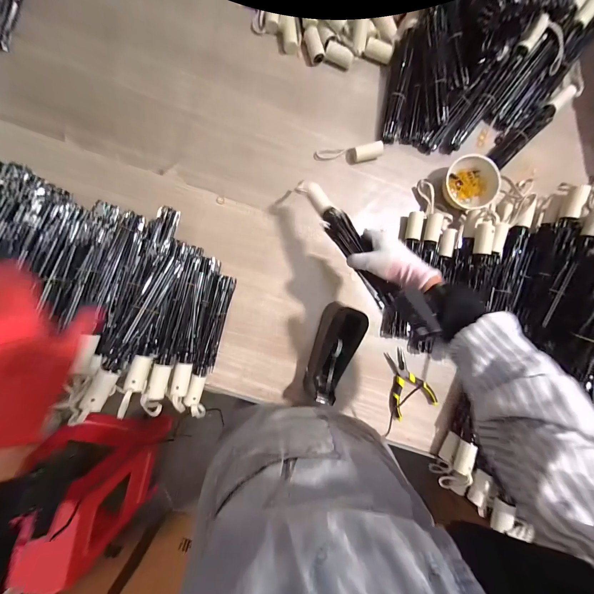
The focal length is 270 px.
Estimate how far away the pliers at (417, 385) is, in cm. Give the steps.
Opposite edges: (384, 353), (437, 404)
True size across the view ≈ 16.6 cm
Apparent size = sqrt((437 - 384)^2 + (404 - 353)^2) = 74 px
Distance from the camera = focal length * true size / apparent size = 270 * 16.6 / 74 = 60.6 cm
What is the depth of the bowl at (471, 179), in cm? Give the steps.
Opposite edges: (441, 184), (501, 184)
True size across the view ≈ 13.1 cm
Apparent size = 501 - 441 = 60 px
Distance from the camera = focal length * true size / apparent size = 270 * 13.1 / 60 = 59.0 cm
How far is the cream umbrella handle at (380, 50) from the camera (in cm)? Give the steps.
Opposite edges: (365, 47), (392, 56)
True size across the view ≈ 6.3 cm
Apparent size = sqrt((392 - 365)^2 + (56 - 47)^2) = 28 px
Distance from the camera = focal length * true size / apparent size = 270 * 6.3 / 28 = 60.8 cm
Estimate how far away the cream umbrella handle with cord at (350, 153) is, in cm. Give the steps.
Opposite edges: (314, 159), (384, 147)
True size across the view ≈ 16.0 cm
Apparent size = sqrt((384 - 314)^2 + (159 - 147)^2) = 71 px
Distance from the camera = focal length * true size / apparent size = 270 * 16.0 / 71 = 60.8 cm
